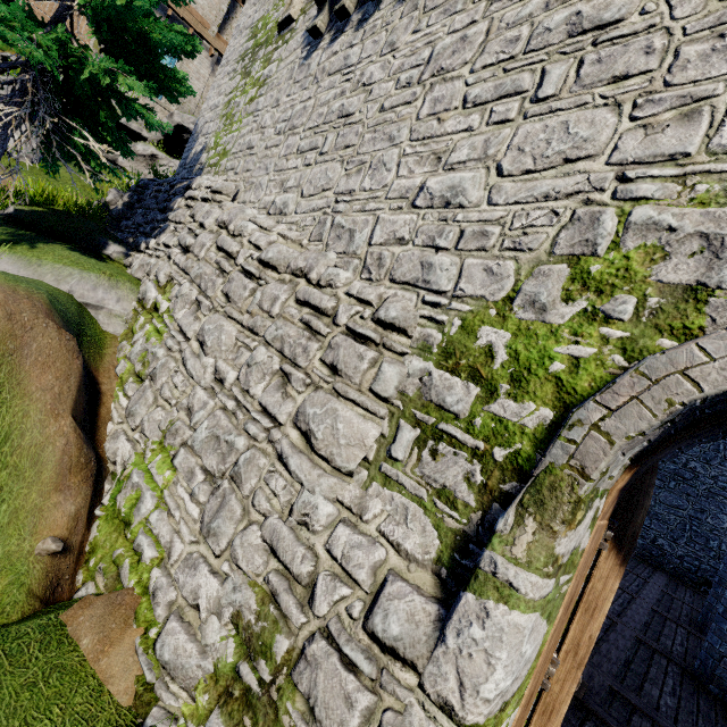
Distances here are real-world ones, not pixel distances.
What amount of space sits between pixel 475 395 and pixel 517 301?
2.72 feet

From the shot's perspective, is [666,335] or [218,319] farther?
[218,319]

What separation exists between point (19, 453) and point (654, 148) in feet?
22.5

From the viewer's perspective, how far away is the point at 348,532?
3.10 metres

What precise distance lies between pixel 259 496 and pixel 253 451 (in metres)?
0.51

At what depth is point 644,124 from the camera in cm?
264

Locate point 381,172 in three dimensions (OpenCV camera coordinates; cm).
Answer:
(22, -243, 462)

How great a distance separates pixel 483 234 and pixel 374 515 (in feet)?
8.86

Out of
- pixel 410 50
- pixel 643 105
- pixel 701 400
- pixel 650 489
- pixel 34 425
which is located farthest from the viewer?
pixel 410 50

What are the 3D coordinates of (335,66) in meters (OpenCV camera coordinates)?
(-0.49, -5.20, 6.36)

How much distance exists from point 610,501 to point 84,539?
5855mm

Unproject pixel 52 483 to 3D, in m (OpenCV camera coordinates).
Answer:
(-3.79, 1.46, 4.43)

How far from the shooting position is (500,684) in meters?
2.17

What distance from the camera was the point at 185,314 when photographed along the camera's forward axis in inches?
235

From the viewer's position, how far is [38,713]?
302 centimetres

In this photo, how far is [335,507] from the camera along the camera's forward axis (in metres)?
3.30

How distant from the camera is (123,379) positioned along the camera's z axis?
6.22 meters

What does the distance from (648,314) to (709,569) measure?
60.2 ft

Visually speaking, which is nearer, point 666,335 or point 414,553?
point 666,335

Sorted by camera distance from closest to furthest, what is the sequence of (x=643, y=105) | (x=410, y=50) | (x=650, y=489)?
1. (x=643, y=105)
2. (x=650, y=489)
3. (x=410, y=50)

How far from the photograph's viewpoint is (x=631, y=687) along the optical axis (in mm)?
5727

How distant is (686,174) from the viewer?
93.7 inches

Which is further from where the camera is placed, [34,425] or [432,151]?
[34,425]
